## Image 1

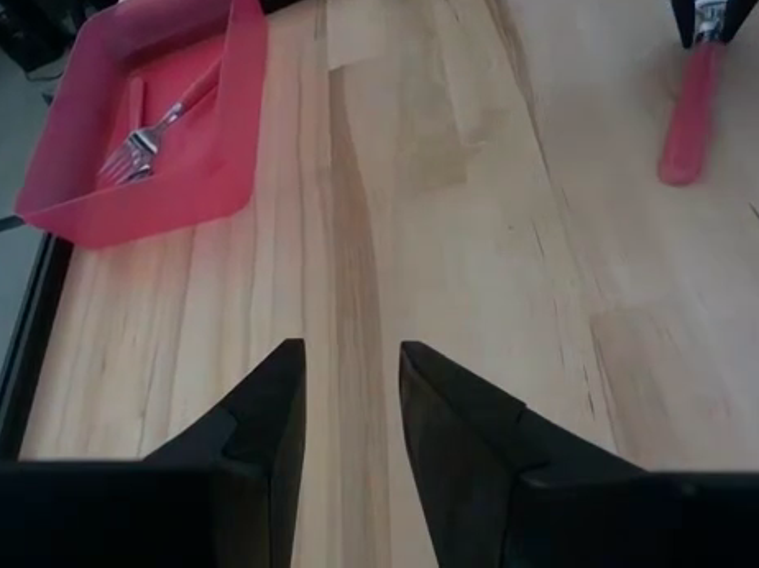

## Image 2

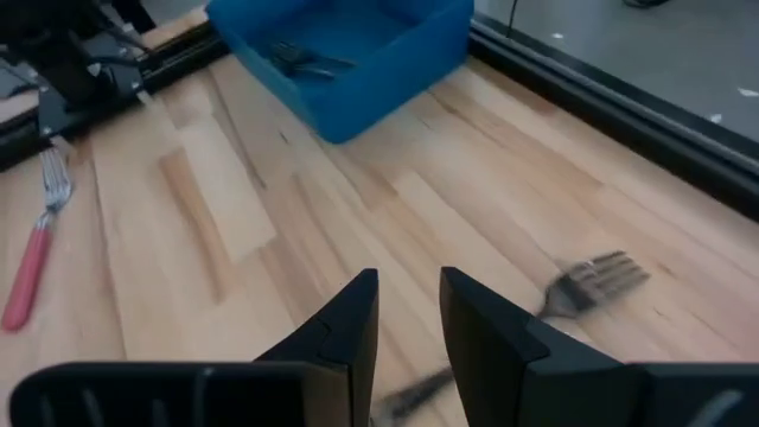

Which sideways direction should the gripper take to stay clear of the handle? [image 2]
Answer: Right.
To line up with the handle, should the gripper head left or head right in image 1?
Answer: Right.
